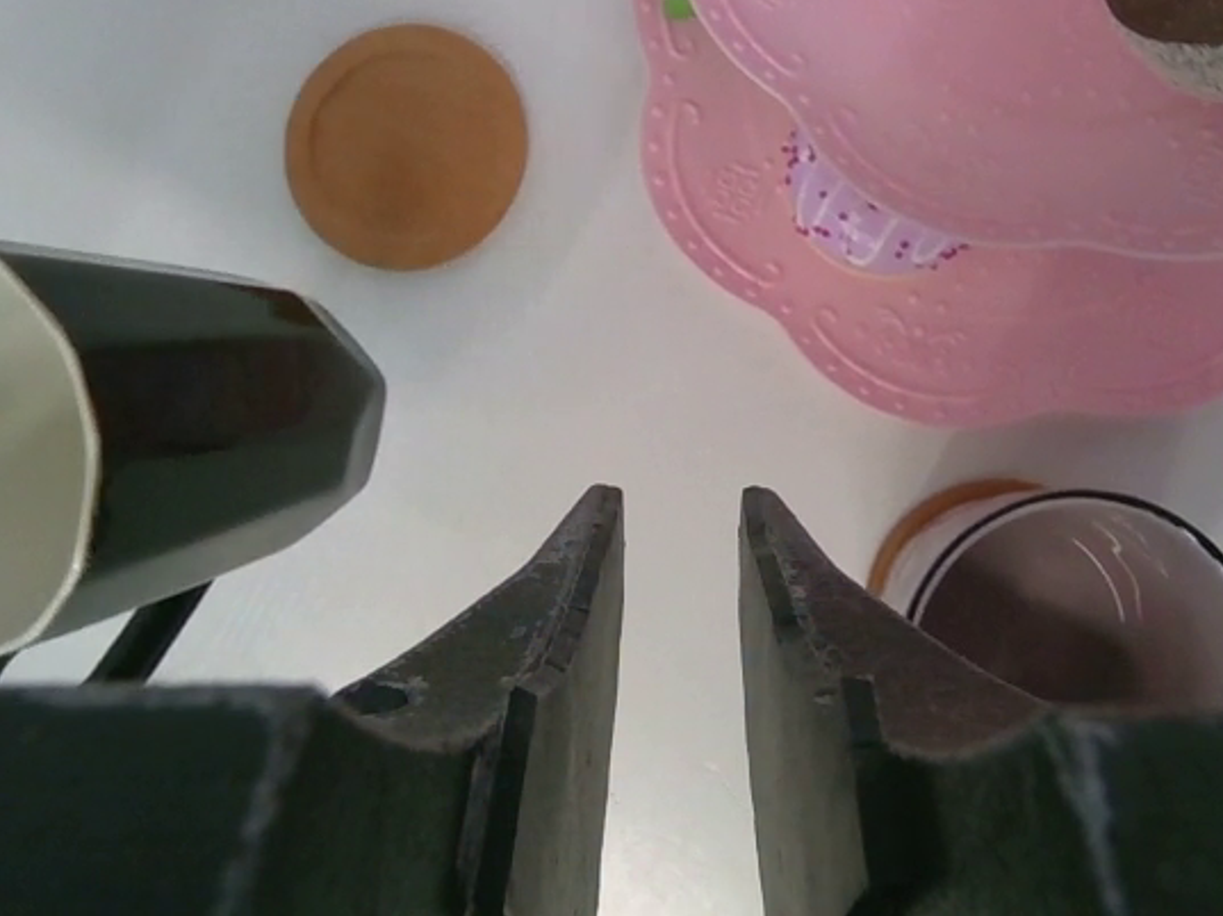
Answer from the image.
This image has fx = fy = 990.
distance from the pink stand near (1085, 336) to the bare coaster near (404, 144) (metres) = 0.246
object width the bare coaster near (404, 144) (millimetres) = 90
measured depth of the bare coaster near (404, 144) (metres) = 0.353
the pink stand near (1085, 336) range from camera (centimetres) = 32.3
